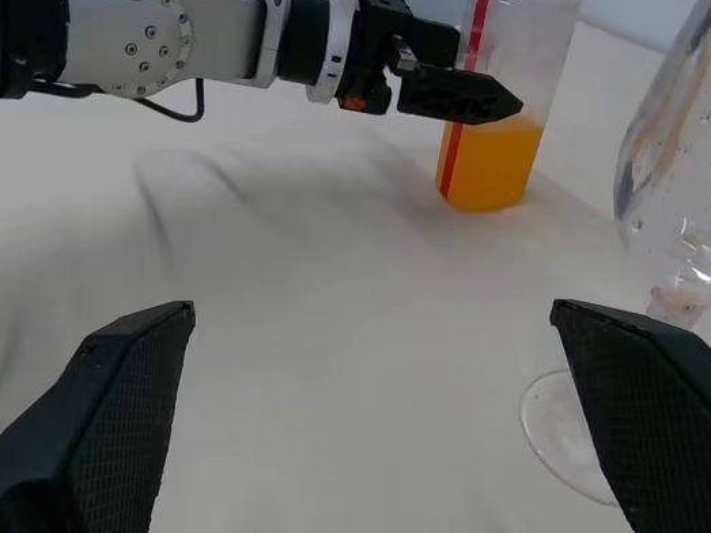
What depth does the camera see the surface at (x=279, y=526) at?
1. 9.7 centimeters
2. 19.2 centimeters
2
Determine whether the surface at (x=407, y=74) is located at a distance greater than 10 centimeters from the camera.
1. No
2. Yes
2
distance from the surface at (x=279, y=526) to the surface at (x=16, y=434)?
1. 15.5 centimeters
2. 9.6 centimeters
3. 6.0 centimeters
1
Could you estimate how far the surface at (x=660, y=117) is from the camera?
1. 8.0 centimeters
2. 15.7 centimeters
2
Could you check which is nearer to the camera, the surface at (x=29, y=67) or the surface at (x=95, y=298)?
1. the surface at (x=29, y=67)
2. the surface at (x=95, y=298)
1
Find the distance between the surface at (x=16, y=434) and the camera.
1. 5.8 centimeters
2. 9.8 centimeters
1
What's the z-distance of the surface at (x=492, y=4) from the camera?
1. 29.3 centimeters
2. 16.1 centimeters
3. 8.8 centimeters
1
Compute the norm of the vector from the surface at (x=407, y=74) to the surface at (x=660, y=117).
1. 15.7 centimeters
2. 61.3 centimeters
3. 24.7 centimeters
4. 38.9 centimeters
1
